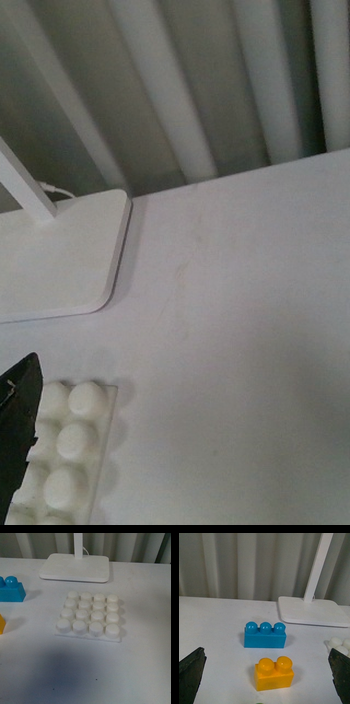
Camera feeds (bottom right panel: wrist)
Question: gap between jaw tips and the blue brick at (264, 635)?
Answer: 23.7 centimetres.

